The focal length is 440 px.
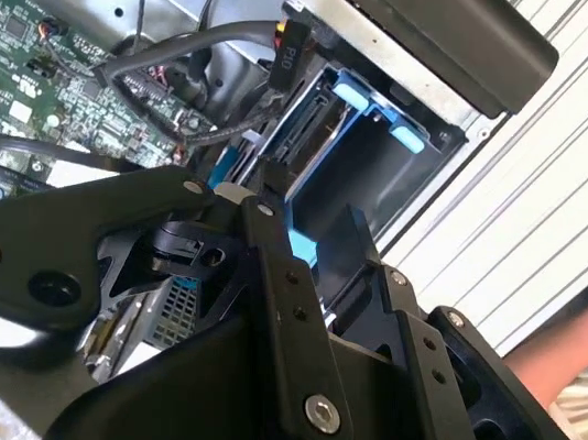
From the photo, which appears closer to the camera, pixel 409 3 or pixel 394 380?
pixel 394 380

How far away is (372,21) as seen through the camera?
6.45 inches

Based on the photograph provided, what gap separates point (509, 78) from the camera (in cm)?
17.3

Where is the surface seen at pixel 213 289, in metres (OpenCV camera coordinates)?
(-0.020, 0.017, 0.107)

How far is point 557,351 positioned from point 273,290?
64.3cm

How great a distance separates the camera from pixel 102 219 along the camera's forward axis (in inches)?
3.20

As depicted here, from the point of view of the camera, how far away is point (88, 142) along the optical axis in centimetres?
32.7

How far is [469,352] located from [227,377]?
0.06 m

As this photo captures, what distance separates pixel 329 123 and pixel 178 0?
4.04 inches

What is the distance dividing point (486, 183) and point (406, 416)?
337mm

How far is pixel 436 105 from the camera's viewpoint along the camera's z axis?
17.8 cm

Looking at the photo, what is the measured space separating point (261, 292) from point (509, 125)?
1.107 ft

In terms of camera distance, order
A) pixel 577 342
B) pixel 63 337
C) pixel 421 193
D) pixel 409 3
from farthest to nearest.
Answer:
pixel 577 342
pixel 421 193
pixel 409 3
pixel 63 337

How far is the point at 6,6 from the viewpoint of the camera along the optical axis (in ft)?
0.94

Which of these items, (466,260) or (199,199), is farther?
(466,260)

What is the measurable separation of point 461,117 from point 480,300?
29.9cm

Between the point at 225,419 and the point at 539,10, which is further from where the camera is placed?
the point at 539,10

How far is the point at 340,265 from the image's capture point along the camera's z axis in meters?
0.13

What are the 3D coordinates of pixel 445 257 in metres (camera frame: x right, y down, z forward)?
(0.141, 0.036, 0.406)

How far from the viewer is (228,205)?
0.12 metres

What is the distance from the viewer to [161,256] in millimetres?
100

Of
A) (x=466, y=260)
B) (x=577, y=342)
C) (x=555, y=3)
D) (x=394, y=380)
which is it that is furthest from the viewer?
(x=577, y=342)

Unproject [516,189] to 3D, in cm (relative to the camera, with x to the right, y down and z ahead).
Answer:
(19.3, -2.6, 37.7)
